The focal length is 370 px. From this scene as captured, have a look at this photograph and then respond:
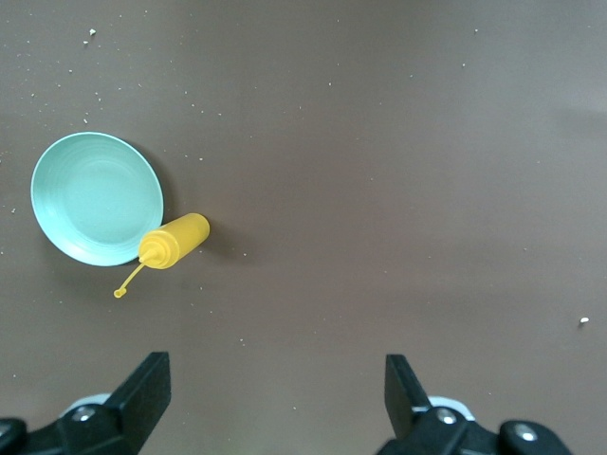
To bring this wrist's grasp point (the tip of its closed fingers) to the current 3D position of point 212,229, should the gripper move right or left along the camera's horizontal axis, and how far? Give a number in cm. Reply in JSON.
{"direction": "left", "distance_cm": 13.2}

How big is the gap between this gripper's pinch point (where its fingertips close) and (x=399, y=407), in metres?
0.057

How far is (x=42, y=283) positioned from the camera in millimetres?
595

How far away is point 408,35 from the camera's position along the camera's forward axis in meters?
0.500

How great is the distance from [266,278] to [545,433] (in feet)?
1.635

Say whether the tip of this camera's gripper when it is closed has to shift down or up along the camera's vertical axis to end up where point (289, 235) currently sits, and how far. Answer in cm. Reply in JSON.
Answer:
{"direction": "up", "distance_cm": 5.0}

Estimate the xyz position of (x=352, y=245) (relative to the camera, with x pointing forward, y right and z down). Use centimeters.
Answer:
(56.1, 7.1, 2.4)

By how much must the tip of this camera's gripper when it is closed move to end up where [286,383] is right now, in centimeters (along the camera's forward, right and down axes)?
(45.1, -2.1, 20.0)

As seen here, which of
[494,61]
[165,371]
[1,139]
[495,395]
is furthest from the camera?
[495,395]

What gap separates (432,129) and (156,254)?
1.326 ft

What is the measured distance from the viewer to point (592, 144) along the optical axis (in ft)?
1.706

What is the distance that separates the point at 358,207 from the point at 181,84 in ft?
1.019

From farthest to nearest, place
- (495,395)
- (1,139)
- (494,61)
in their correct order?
(495,395) → (1,139) → (494,61)

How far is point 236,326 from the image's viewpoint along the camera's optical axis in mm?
596

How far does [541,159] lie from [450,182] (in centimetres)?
13.2

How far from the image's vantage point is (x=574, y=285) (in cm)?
56.3

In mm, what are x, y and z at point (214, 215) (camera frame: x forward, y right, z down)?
(559, -139, -21)

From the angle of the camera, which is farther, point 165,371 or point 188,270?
point 188,270

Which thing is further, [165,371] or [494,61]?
[494,61]

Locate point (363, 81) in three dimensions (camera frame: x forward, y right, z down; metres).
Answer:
(0.514, 0.081, -0.208)

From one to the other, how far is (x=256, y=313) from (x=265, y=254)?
0.327 feet

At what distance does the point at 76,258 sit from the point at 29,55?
299 millimetres

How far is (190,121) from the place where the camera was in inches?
20.98

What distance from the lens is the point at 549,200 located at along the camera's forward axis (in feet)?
1.764

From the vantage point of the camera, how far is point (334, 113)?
0.524 m

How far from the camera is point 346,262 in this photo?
0.567 m

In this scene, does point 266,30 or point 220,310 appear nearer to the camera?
point 266,30
